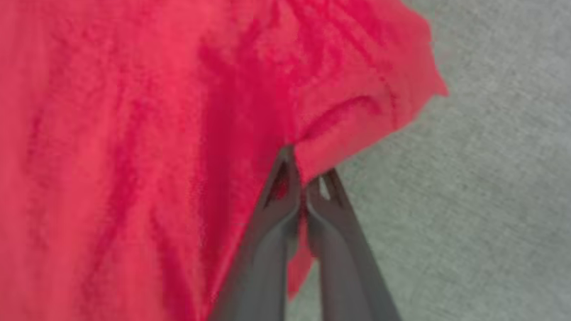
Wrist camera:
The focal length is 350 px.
> I need the actual distance from the garment @ (340, 96) to pixel (86, 30), not the on-screen one. Give it in cm. Use a full sentence.
The vector from the garment @ (340, 96) to pixel (86, 30) has a length of 7.7 centimeters.
> Tell me how far into the scene the garment @ (340, 96) sits, measured from the camera. Give it in cm. Use a full sentence.
From the lens, the garment @ (340, 96) is about 10.0 centimeters away.
> Pixel (69, 45) — depth? Give it in cm. Use a full sentence.
Pixel (69, 45) has a depth from the camera of 9.9 centimeters.
> So how far is pixel (125, 317) from pixel (113, 95)? Give it in cm. Use a full sentence.
The estimated distance from pixel (113, 95) to pixel (125, 317) is 7.1 centimeters.
> How far does the camera sit from pixel (125, 317)? Give it in cm. Use a full sentence.
The estimated depth of pixel (125, 317) from the camera is 11.5 centimeters.
